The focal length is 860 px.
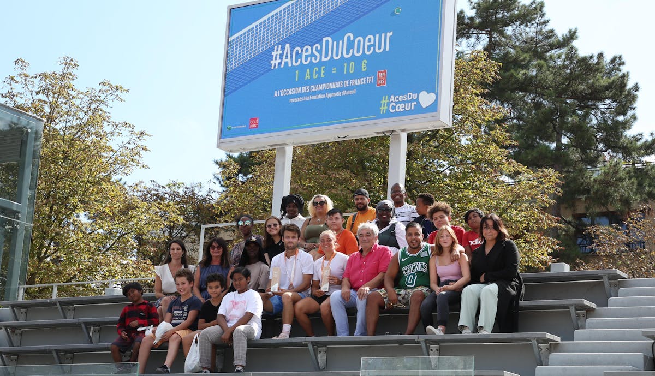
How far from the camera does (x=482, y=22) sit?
29031 mm

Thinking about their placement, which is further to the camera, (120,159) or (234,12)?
(120,159)

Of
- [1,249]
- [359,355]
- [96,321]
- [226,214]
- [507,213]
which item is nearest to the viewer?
[359,355]

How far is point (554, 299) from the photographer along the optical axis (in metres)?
8.63

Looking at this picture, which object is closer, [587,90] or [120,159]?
[120,159]

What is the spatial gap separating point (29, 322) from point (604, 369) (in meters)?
7.08

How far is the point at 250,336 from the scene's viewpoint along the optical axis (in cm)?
834

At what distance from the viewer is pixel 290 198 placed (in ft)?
33.6

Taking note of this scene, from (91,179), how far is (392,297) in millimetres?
15693

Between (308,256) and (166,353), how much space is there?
191cm

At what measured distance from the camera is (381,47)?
11.2 m

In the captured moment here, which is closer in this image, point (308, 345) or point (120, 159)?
point (308, 345)

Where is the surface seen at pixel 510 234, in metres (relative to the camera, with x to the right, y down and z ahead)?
(4.44, 1.14, 20.84)

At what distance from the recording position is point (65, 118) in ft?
74.8

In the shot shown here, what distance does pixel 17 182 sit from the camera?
12453mm

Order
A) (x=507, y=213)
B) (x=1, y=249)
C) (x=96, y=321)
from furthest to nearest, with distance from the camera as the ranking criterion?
(x=507, y=213) → (x=1, y=249) → (x=96, y=321)

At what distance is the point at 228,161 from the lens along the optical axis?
26.5 m

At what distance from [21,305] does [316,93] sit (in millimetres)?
4950

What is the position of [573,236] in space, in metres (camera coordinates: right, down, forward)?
(7.63, 1.49, 26.50)

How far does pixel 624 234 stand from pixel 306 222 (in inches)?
629

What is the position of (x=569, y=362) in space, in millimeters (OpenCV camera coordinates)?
(2043, 1469, 7227)

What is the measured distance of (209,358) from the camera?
8328 millimetres

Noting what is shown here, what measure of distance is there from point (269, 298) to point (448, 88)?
365cm
